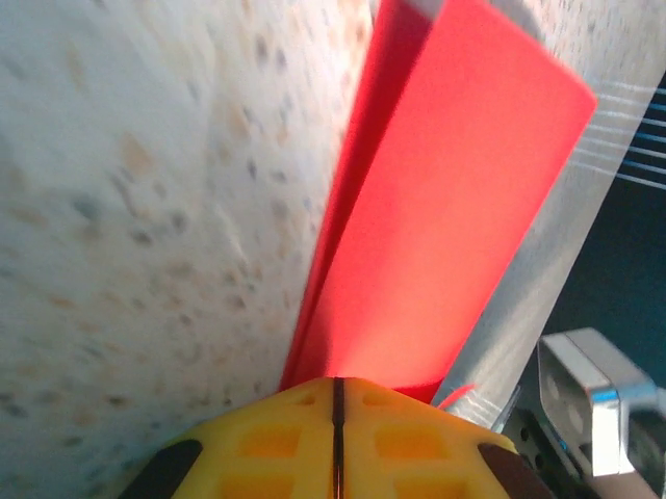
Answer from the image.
Prompt: Are the camera and point (x=341, y=207) separated by more than 200 mm?
Response: no

Prompt: Camera-to-point (x=123, y=385) range? (Unit: millimetres) Reply in plain English.
Response: Measured from the camera, point (x=123, y=385) is 53 mm away.

Prompt: If I drew a straight line from point (x=341, y=207) to point (x=483, y=62), how long would it be? (Unit: millimetres) Reply in plain English.
Response: The distance separating point (x=341, y=207) and point (x=483, y=62) is roughly 44 mm.

Prompt: which one closer to camera, point (x=287, y=17) or point (x=483, y=62)? Reply in plain English.
Response: In the comparison between point (x=287, y=17) and point (x=483, y=62), the closer to the camera is point (x=287, y=17).

Prompt: Compute the norm of the vector from point (x=123, y=385) to point (x=476, y=114). (Unit: millimetres) Reply in plain English.
Response: Point (x=123, y=385) and point (x=476, y=114) are 85 mm apart.

Prompt: Point (x=645, y=294) to point (x=287, y=17), how far? (Unit: millimetres) Reply in plain English.
Response: The distance separating point (x=645, y=294) and point (x=287, y=17) is roughly 675 mm.

Prompt: How far is point (x=522, y=78) from me, looking through this camera? (Unit: millimetres) Reply in plain English.
Response: The distance between the camera and point (x=522, y=78) comes out to 95 mm.

Prompt: Estimate how far from the lens point (x=645, y=294) is. (Unit: millimetres) Reply in plain English.
Response: The camera is separated from point (x=645, y=294) by 554 mm.

